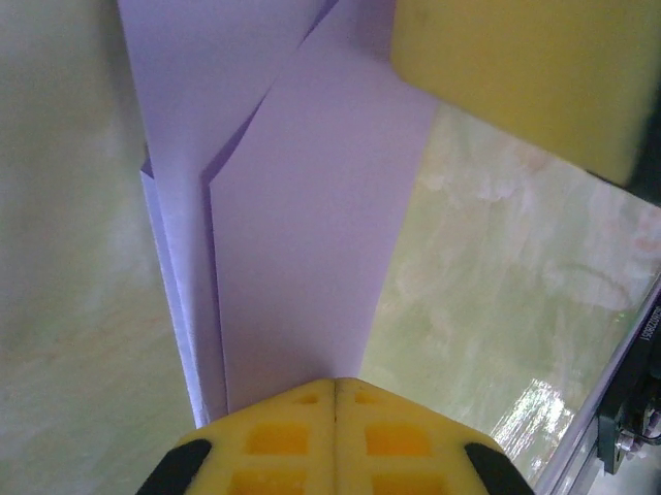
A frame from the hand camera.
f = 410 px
Estimate the camera's range to the point at (301, 237). Answer in mm.
Answer: 79 millimeters
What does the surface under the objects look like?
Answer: It is a shiny, pale green and cream surface with a marbled pattern.
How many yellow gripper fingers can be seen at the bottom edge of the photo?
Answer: There are two yellow gripper fingers at the bottom edge.
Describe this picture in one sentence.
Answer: Yellow gripper fingers reach in from the bottom edge towards overlapping pieces of purple paper, with a larger yellow object at the top right.
How far is the point at (139, 421) located from the point at (301, 237) in mm?
Answer: 42 millimeters
